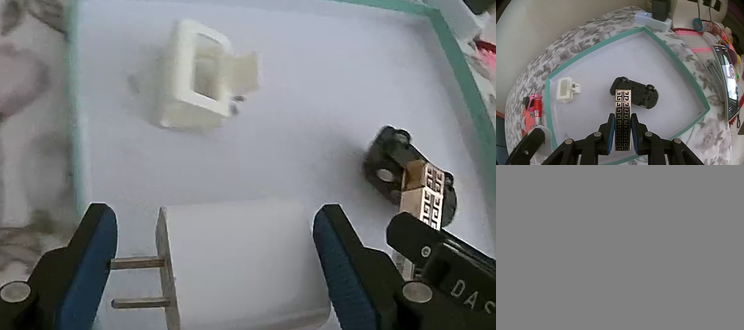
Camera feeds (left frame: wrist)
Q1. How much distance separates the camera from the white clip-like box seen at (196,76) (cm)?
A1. Roughly 20 cm from the viewpoint.

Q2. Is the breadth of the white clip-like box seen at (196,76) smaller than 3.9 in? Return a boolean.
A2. True

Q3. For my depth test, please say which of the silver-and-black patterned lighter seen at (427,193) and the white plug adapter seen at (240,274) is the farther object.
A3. The silver-and-black patterned lighter, it's more distant.

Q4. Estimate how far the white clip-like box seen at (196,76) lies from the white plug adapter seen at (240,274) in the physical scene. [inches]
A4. Around 5 in.

